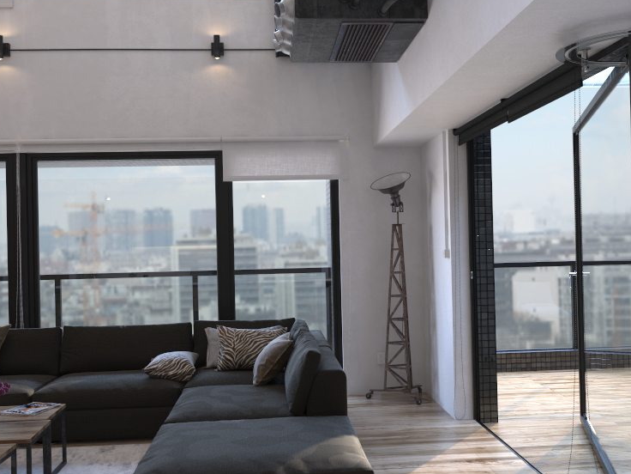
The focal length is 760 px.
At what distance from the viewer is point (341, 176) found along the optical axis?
20.7 ft

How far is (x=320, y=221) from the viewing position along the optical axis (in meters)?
6.38

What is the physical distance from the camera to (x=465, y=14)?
11.0ft

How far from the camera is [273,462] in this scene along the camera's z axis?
3150 millimetres

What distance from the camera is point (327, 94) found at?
249 inches

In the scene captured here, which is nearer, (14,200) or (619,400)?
(619,400)

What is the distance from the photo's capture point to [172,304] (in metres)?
6.30

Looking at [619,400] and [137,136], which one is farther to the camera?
[137,136]

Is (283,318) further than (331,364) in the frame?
Yes

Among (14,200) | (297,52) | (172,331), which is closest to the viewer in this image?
(297,52)

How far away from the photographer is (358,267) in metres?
6.32

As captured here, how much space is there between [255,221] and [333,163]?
0.81 m

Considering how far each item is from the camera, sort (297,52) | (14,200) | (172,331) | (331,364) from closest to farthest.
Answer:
(331,364), (297,52), (172,331), (14,200)

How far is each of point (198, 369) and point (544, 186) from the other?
38868 mm

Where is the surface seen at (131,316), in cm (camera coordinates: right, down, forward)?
(-151, 65, 628)

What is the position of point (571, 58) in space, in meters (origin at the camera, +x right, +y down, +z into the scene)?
(1.04, -0.72, 3.06)

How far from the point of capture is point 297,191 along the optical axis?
6.37 m

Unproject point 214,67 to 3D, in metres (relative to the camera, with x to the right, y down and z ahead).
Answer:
(-0.83, -1.39, 6.26)

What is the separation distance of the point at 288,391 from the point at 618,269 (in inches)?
72.5

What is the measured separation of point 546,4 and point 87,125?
4491mm

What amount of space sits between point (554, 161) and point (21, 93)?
38.9 metres

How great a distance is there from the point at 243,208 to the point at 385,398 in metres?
1.95

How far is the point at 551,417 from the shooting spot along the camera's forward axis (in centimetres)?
548
